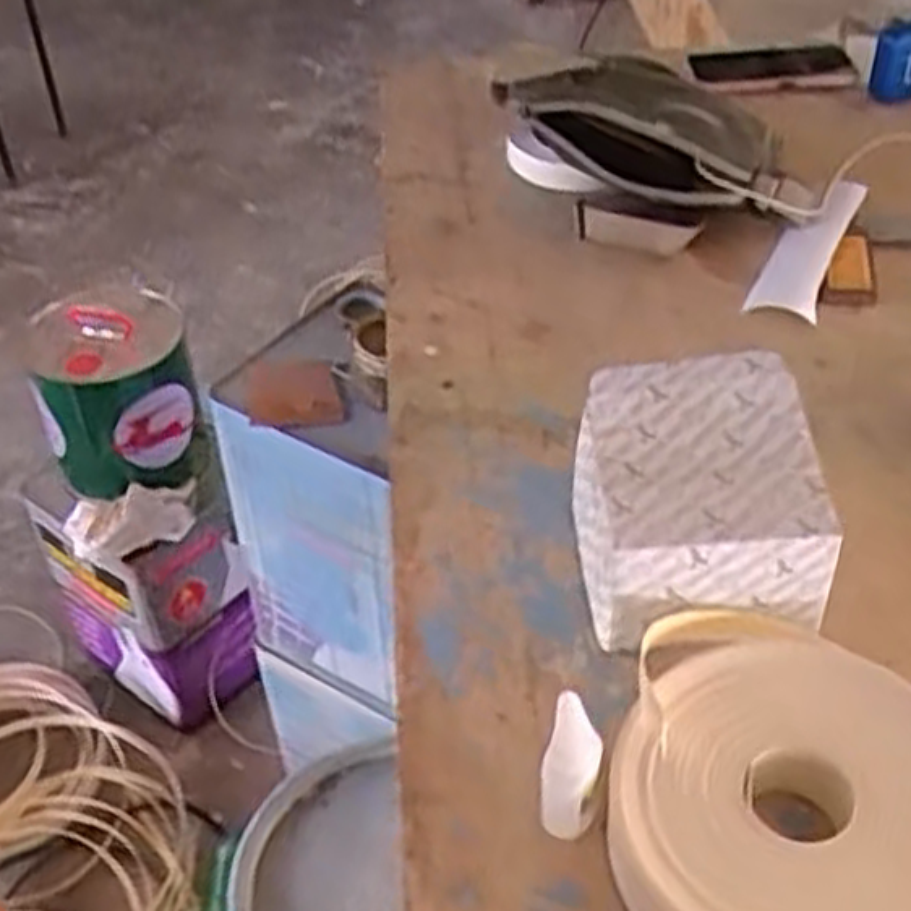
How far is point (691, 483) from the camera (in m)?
0.637
